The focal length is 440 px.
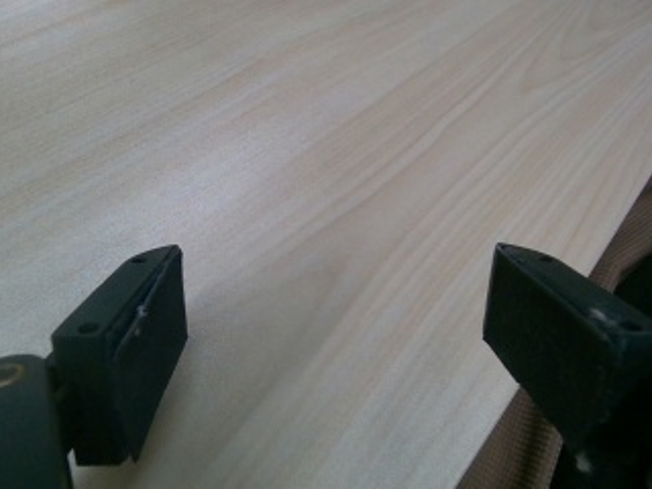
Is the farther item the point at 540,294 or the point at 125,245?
the point at 125,245

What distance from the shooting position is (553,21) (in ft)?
0.805

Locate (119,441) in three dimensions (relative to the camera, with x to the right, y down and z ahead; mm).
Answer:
(-32, 30, 66)

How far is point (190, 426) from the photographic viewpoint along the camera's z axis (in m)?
0.112

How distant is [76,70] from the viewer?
136 mm

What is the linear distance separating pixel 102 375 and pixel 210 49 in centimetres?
13.1

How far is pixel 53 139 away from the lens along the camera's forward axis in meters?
0.125

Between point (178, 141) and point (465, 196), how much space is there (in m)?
0.109

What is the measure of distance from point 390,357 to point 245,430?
4.9cm

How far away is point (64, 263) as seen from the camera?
0.114 metres

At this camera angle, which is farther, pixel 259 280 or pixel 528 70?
pixel 528 70

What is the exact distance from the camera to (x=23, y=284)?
10.9 centimetres

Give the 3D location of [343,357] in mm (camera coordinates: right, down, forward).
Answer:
(5, 34, 134)

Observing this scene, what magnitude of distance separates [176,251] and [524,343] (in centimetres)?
7.2

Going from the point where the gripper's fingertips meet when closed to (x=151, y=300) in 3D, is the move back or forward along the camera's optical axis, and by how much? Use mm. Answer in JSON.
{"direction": "back", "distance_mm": 37}

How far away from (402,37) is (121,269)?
0.167 m

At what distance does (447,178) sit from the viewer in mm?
176

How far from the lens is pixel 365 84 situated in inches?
7.02

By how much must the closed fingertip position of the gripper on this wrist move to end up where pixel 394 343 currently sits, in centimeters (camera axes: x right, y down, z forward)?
(2.0, 2.4, 2.8)

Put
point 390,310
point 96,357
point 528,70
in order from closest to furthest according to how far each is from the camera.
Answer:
point 96,357
point 390,310
point 528,70

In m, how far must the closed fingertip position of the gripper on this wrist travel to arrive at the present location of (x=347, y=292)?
0.030

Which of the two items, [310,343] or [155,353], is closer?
[155,353]

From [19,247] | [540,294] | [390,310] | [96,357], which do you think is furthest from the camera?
[390,310]

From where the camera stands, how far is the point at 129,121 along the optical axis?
13.6 cm

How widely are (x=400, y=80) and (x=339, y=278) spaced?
9.4cm

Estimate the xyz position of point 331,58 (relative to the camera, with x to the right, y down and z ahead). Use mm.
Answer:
(2, -74, 177)

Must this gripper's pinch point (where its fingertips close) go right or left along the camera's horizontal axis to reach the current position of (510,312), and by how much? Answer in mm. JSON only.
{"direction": "right", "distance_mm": 36}
